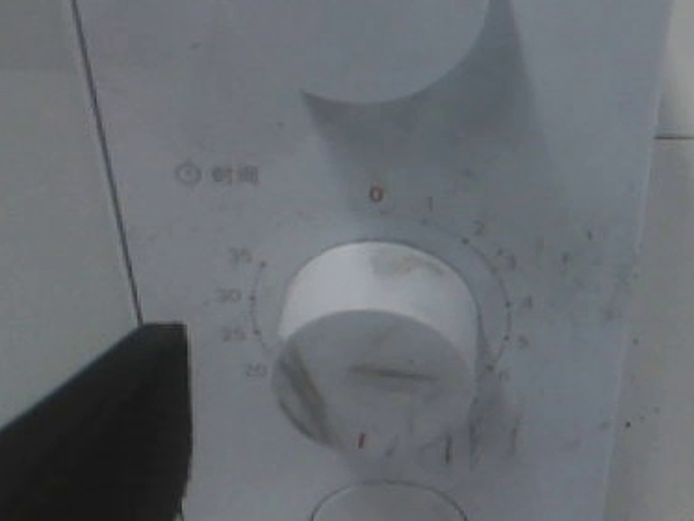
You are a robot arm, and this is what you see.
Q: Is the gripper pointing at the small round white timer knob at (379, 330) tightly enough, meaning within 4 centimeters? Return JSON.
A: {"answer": true}
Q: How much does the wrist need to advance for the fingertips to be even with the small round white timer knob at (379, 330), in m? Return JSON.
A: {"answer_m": 0.033}
